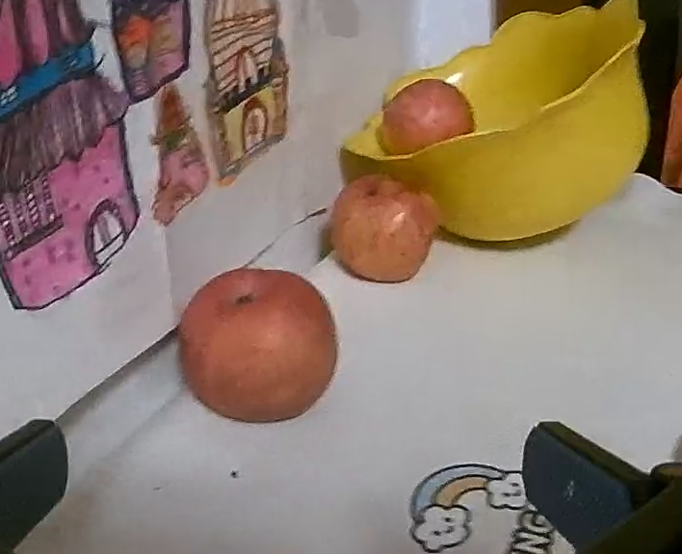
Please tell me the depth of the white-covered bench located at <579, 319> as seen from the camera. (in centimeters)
38.5 centimeters
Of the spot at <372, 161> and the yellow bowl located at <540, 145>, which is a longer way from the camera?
The spot at <372, 161>
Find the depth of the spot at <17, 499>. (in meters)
0.103 meters
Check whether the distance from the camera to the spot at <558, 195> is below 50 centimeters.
Yes
